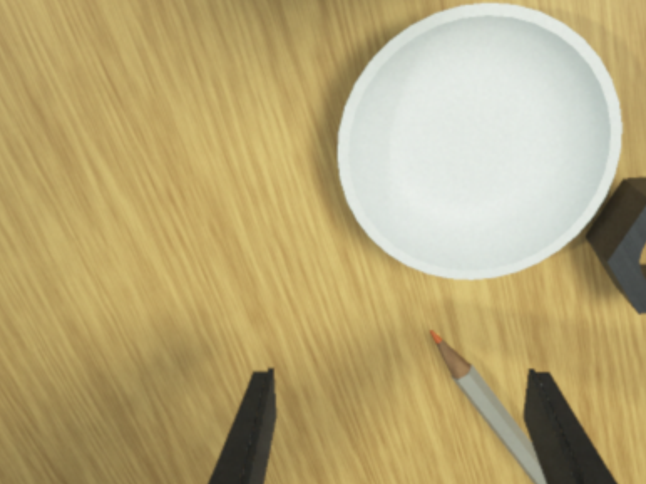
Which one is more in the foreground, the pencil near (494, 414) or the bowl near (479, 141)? The bowl is nearer.
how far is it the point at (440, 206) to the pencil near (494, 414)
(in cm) Straight line: 8cm.
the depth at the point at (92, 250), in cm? 22cm or so.
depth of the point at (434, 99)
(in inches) I'd estimate 7in.
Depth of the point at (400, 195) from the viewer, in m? Somewhere near 0.20m.
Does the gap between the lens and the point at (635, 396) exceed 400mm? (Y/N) N
